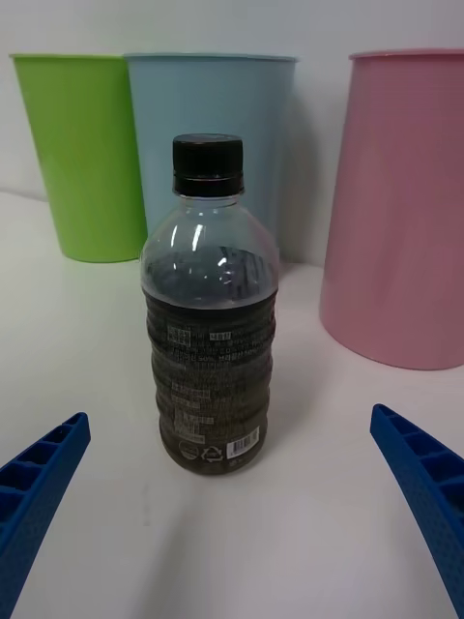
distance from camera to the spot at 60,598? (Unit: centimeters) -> Around 17.4 centimeters.
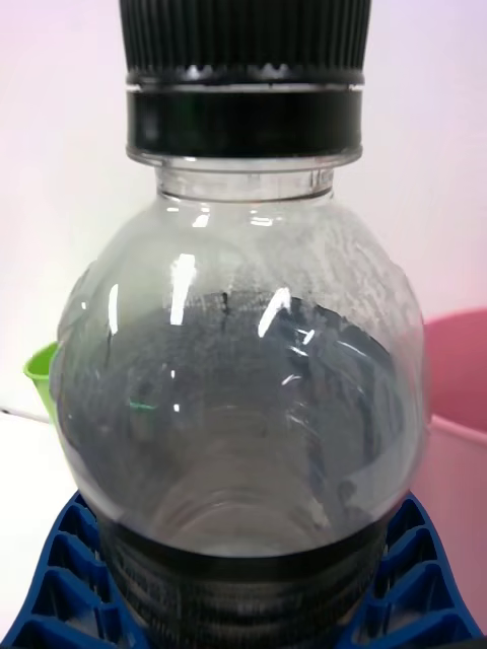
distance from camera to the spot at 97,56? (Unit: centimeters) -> Around 37.9 centimeters.
